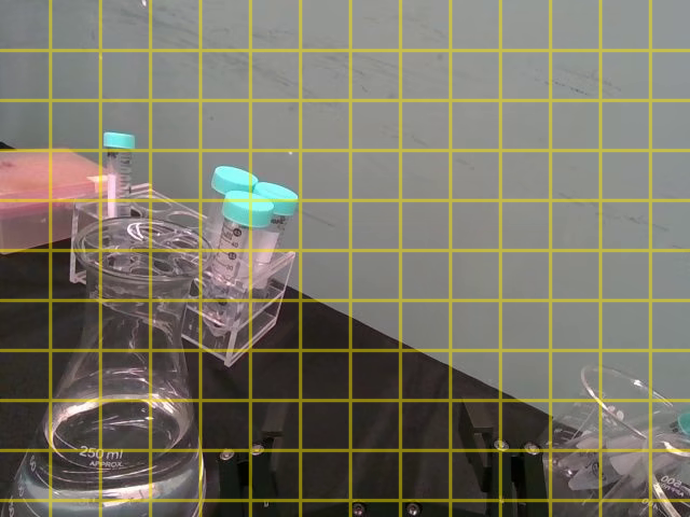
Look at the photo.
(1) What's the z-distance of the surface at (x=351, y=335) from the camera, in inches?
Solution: 15.7 inches
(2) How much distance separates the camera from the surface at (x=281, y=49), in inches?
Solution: 25.3 inches
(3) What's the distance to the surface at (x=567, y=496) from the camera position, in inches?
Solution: 11.8 inches
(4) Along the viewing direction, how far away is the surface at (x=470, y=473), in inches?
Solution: 12.6 inches
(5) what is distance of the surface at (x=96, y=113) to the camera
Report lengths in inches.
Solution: 31.5 inches
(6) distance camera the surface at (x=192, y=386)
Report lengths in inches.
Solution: 11.7 inches
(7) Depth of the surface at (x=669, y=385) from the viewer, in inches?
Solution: 24.1 inches
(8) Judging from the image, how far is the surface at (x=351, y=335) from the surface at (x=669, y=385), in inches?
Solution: 20.7 inches
